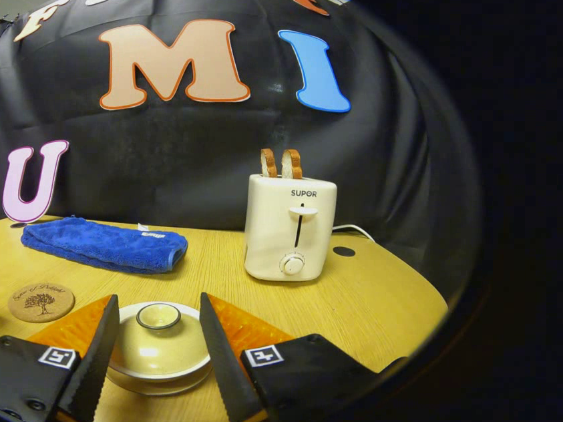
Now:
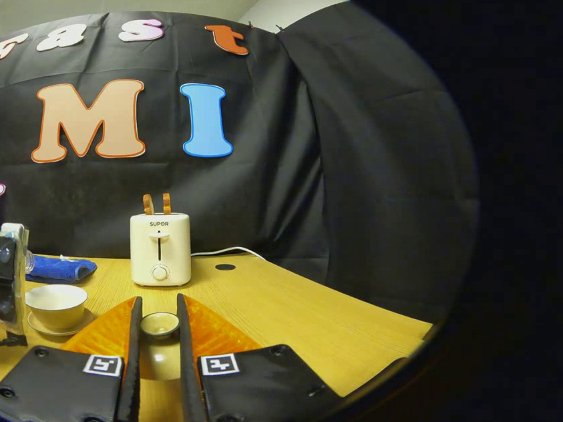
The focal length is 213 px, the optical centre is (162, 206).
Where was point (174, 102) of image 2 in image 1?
[275, 45]
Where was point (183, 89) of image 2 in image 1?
[281, 34]
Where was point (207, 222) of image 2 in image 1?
hidden
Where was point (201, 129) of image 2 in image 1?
[313, 78]
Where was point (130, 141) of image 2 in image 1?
[230, 83]
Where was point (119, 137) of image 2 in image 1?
[215, 78]
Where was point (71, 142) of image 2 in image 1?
[151, 84]
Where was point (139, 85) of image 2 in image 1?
[228, 25]
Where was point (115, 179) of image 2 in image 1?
[213, 130]
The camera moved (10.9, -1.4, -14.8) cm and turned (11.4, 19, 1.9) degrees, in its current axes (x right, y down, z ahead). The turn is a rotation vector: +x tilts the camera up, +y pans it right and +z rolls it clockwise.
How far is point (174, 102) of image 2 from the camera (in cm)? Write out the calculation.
Same point in image 1: (275, 45)
Lens distortion: too large to triangulate
Depth ~ 69.2 cm
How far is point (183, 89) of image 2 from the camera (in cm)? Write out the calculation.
Same point in image 1: (281, 34)
Lens distortion: too large to triangulate
Depth ~ 68.4 cm
